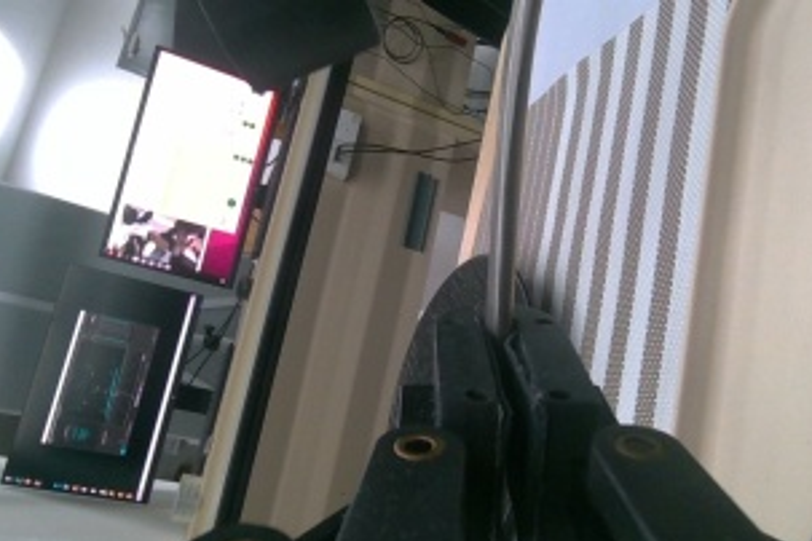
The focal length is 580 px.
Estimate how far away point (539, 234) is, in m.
0.35
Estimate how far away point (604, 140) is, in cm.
30.6
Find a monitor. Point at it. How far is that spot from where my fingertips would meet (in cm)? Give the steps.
Where the fingertips would meet: at (486, 354), depth ≈ 11.2 cm
Monitor: at (205, 121), depth ≈ 161.9 cm
Ahead = object depth − fingertip depth = 161.9 − 11.2 = 150.7 cm
Right of the fingertips ≈ -64.3 cm
Down from the fingertips ≈ -56.1 cm
Distance = √(ahead² + right² + down²) = √(150.7² + (-64.3)² + (-56.1)²) = 173.2 cm
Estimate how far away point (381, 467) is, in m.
0.07
